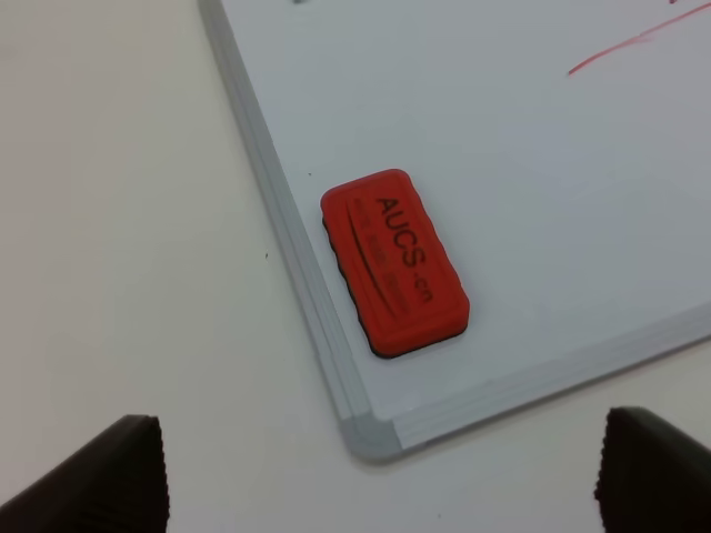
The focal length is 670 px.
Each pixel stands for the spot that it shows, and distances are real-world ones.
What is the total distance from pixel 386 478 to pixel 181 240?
0.617 ft

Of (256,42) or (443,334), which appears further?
(256,42)

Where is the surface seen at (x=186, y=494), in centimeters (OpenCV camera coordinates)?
(-8.4, 10.8, 32.8)

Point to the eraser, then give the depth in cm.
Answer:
(396, 261), 36.3 cm

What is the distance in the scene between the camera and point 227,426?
34.5cm

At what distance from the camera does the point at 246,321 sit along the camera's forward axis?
37.7cm

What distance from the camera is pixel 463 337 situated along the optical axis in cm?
36.5

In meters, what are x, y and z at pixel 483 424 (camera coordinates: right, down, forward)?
(0.061, 0.077, 0.338)

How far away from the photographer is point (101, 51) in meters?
0.499

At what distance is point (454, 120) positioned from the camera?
44.8cm

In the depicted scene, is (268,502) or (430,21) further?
(430,21)

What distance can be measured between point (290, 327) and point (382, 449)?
86 mm

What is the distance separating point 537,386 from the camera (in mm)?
346

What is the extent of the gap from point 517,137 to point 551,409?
18.4 centimetres

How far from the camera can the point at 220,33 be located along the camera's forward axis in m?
0.501

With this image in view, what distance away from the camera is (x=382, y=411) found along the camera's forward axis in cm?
34.5

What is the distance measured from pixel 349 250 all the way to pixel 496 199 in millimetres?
104
